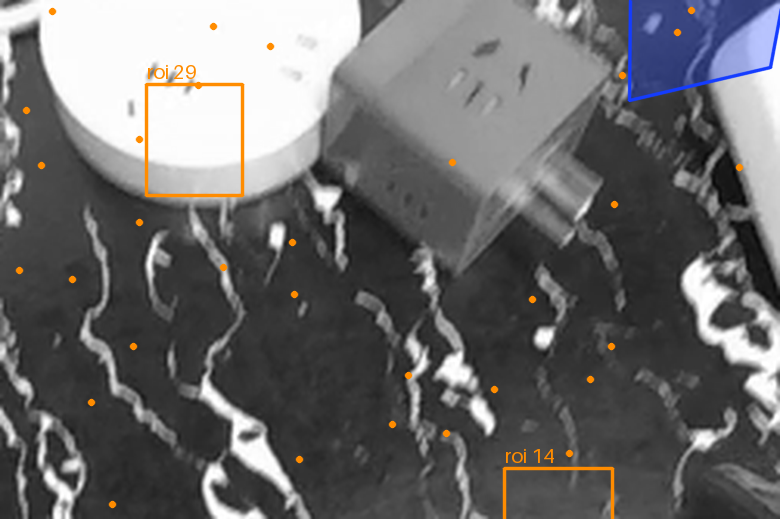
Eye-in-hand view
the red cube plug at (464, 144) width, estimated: 75 millimeters
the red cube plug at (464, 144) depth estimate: 336 millimeters
